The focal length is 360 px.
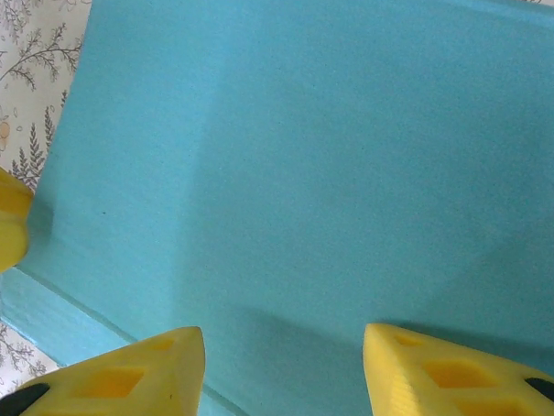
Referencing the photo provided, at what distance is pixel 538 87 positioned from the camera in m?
0.077

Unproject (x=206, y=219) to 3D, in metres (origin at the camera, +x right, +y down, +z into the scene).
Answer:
(-0.021, 0.003, 0.109)

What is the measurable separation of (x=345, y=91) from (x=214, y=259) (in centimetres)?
6.1

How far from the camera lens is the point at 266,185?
0.102 metres

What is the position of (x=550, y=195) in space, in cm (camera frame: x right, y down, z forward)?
(6.0, -0.3, 7.8)

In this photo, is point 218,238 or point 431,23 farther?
point 218,238

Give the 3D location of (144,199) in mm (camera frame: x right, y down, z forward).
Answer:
(-44, -3, 117)

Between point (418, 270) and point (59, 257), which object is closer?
point (418, 270)

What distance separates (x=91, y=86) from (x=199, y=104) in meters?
0.048

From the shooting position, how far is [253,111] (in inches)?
4.04

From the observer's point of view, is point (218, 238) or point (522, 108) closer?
point (522, 108)

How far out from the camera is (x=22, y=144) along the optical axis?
0.772ft

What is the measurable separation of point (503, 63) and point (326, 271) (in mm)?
64

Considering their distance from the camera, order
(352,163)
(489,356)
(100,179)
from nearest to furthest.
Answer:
1. (489,356)
2. (352,163)
3. (100,179)

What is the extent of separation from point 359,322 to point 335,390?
0.065 feet

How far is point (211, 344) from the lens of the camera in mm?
110

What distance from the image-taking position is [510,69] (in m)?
0.078

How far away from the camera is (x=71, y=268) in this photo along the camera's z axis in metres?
0.130

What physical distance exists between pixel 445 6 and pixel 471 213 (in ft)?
0.161

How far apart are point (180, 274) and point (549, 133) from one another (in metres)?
0.103

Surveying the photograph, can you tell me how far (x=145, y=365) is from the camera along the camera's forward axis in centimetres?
7.1

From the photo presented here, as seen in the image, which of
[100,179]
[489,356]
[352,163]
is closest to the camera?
[489,356]

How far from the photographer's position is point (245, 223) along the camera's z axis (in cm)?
10.4
